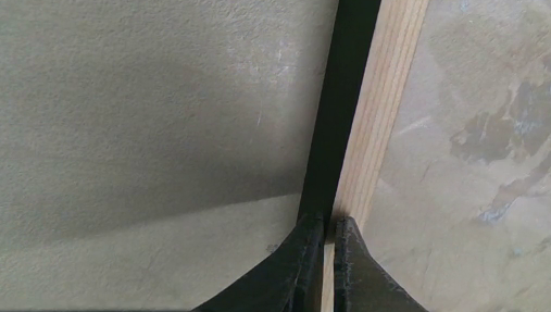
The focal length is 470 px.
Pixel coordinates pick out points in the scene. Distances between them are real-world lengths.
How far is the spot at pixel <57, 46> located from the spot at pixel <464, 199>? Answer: roughly 0.163 m
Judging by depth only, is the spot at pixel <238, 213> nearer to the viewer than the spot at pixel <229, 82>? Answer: no
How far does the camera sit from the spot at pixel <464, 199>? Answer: roughly 0.198 m
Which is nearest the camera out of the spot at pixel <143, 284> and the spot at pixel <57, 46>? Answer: the spot at pixel <57, 46>
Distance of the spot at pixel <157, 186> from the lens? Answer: roughly 0.140 m
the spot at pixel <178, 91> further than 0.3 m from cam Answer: no
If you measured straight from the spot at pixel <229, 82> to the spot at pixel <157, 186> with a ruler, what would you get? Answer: roughly 0.037 m
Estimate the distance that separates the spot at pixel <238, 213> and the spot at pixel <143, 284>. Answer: roughly 0.037 m
